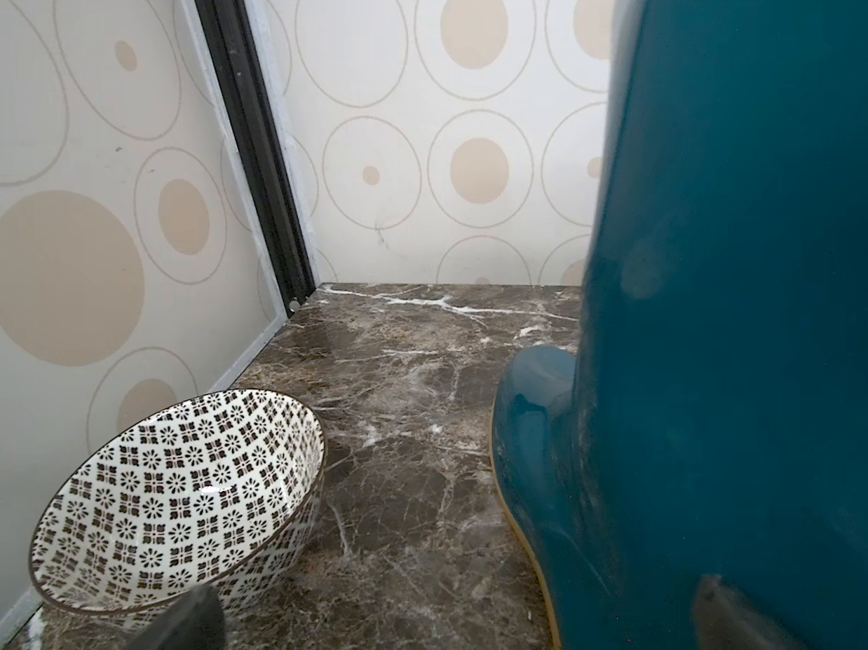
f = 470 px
What is the remaining forward travel for the fingers to reach the patterned bowl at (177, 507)? Measure in millimeters. 122 millimetres or so.
Which way is the patterned bowl, left or right of the gripper jaws? The answer is left.
